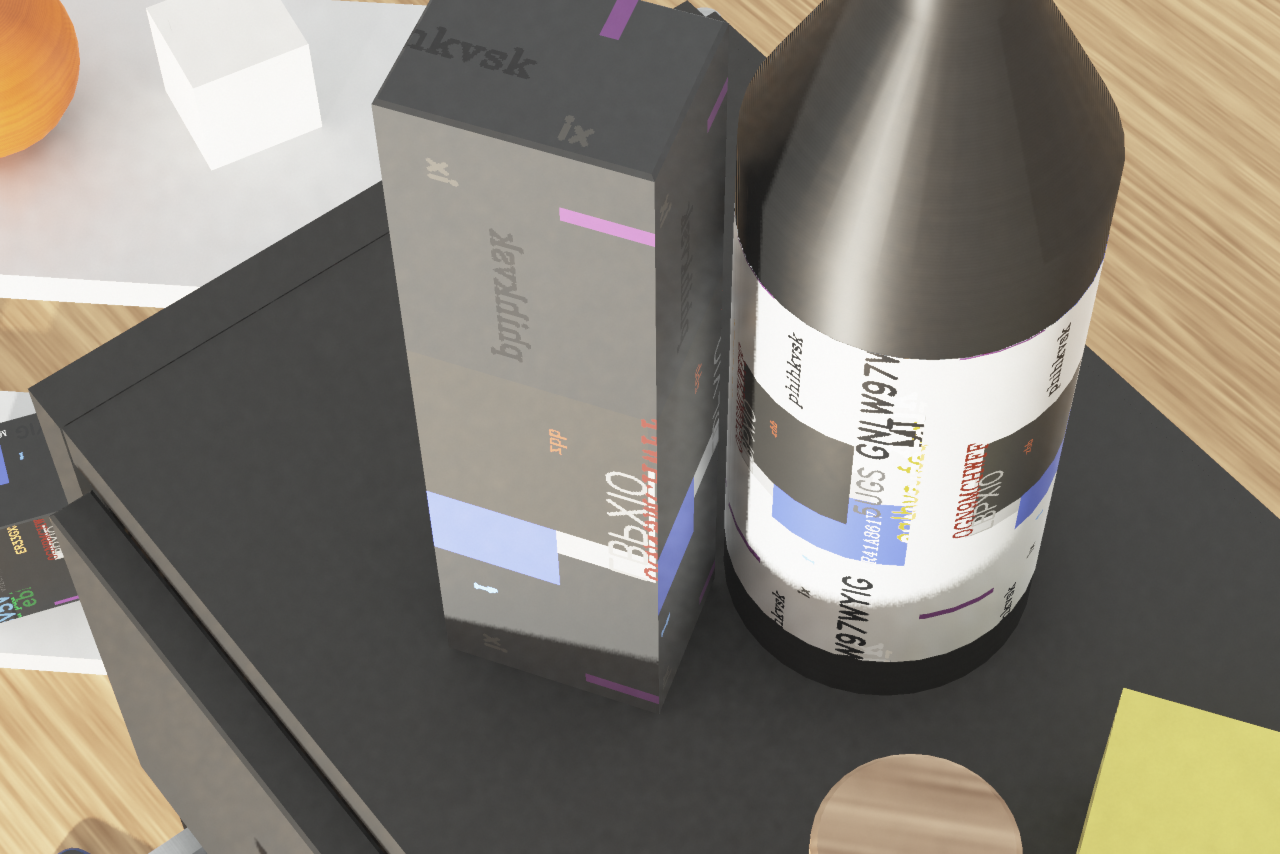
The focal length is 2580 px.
Operator: If I drew a straight line from the box seen at x=564, y=324 to point x=45, y=497, how long would it be?
Robot: approx. 80.4 cm
Operator: From this vantage point, how far off is the box seen at x=564, y=324?
Robot: approx. 45.3 cm
Operator: From this vantage point, how far off is the block seen at x=235, y=74?
Robot: approx. 99.3 cm
Operator: Tell me the depth offset from point x=871, y=690 to point x=44, y=519.
Robot: approx. 64.5 cm
Operator: Of point x=45, y=497 and point x=418, y=660, which is a longer way from the camera?
Robot: point x=45, y=497
Operator: Please tell me the depth of point x=1087, y=149 as seen from the camera.
Robot: approx. 44.5 cm
Operator: What's the camera depth reading for point x=80, y=851?
Robot: approx. 120.0 cm
Operator: What's the depth to point x=823, y=381?
Robot: approx. 47.5 cm
